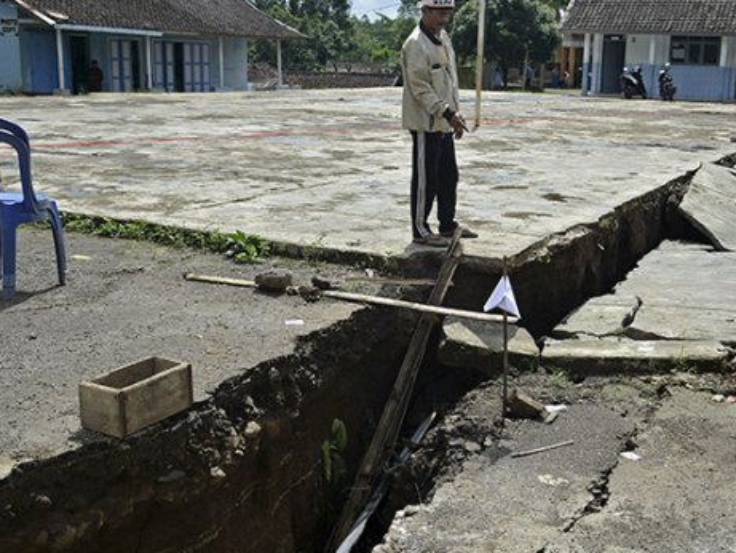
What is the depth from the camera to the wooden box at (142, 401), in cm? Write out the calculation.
Opposite edges: (79, 419), (193, 374)
Real size across the line of sight ≈ 40.3 cm
Size in pixels = sqrt((193 - 79)^2 + (419 - 374)^2) = 123 px
Focal length ≈ 880 px
Distance from the camera = focal length * real size / size in pixels = 880 * 40.3 / 123 = 288.3 cm
